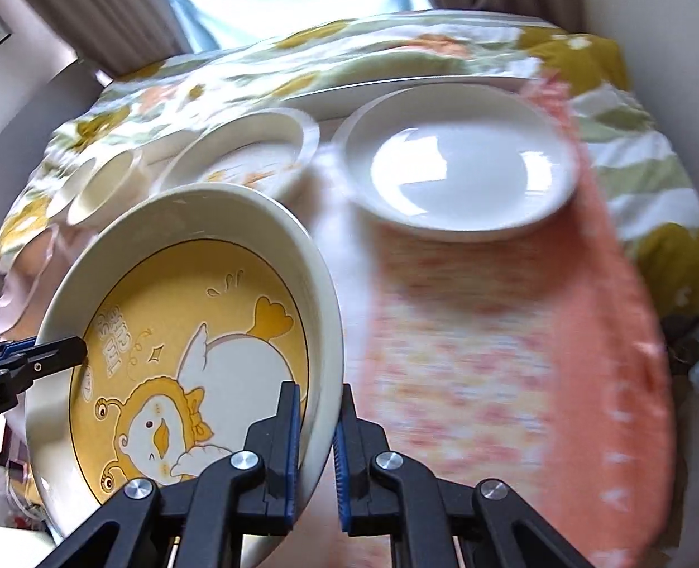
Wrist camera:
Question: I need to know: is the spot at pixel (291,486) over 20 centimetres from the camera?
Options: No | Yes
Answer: No

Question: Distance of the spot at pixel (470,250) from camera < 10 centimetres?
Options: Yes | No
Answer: No

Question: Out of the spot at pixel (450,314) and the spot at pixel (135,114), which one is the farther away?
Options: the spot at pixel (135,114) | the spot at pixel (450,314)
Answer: the spot at pixel (135,114)

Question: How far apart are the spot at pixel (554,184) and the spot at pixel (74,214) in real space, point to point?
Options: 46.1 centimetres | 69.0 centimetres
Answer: 46.1 centimetres

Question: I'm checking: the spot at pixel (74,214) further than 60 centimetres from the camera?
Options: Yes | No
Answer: No

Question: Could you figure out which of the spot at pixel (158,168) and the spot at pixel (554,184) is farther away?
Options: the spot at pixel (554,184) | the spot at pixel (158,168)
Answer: the spot at pixel (158,168)

